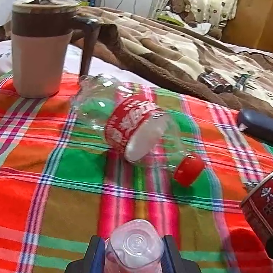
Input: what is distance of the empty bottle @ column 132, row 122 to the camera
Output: About 19.5 cm from the camera.
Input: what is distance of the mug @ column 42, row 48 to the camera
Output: About 25.0 cm from the camera.
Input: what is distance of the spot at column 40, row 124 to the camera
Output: About 24.5 cm from the camera.
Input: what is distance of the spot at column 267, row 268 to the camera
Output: About 15.1 cm from the camera.
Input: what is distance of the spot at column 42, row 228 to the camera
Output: About 14.3 cm from the camera.
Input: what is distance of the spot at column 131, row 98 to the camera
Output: About 21.0 cm from the camera.
